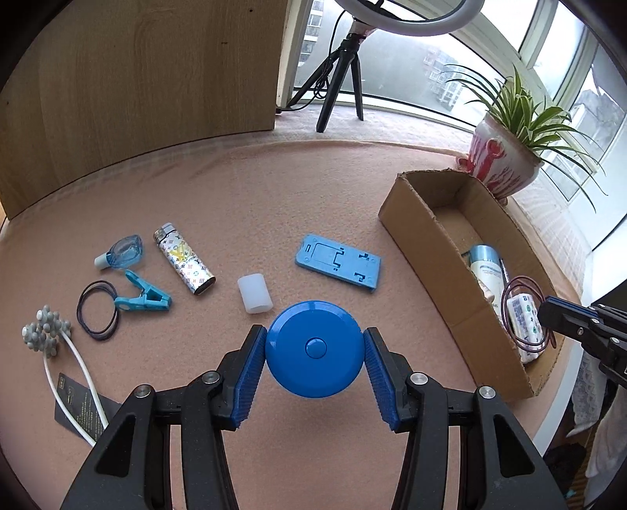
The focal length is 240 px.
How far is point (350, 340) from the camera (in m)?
0.109
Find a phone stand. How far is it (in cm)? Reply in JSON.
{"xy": [337, 262], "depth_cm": 21.0}
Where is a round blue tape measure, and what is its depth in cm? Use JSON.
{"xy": [313, 372], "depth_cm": 10.3}
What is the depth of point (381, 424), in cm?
14.7
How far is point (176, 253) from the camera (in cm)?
17.8
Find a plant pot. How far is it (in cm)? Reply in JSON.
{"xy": [501, 157], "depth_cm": 28.6}
